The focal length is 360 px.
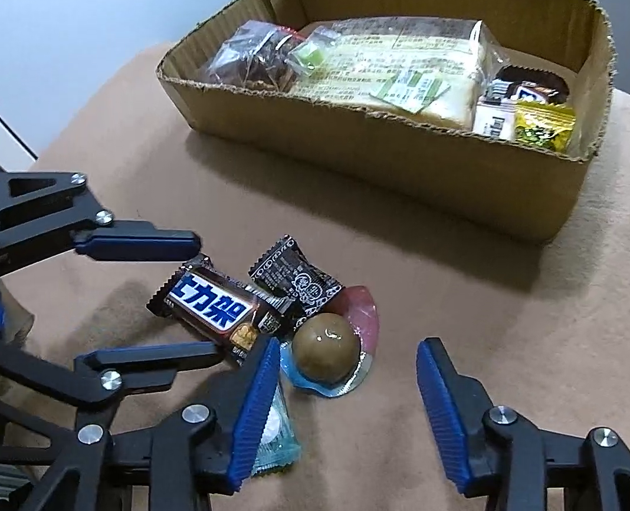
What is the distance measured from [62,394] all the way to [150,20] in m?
0.535

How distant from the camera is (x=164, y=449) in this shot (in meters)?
0.064

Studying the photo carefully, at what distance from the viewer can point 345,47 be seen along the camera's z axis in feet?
0.629

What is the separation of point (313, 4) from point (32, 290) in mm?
343

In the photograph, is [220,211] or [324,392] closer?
[324,392]

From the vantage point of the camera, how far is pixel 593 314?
0.122 meters

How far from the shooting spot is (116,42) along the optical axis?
39.2 cm

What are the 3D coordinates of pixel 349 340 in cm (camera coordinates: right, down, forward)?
(1.3, 3.3, 13.9)

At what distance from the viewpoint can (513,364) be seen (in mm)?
125

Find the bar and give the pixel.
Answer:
[212, 307]

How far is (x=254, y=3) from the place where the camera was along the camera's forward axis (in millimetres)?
245

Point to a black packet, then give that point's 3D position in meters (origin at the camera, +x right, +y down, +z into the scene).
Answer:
(295, 275), at (-0.009, 0.009, 0.161)

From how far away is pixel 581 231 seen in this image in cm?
14.1

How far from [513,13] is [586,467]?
0.854 feet

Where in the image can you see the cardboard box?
(401, 145)

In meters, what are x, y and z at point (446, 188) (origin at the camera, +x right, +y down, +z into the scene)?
(0.055, -0.028, 0.143)

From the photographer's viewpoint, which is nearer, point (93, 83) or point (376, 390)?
point (376, 390)

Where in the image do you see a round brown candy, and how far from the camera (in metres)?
[327,352], 0.136 metres

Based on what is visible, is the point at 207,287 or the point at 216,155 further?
the point at 216,155

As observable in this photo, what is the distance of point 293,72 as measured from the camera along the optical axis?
0.649 feet

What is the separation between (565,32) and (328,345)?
245 mm
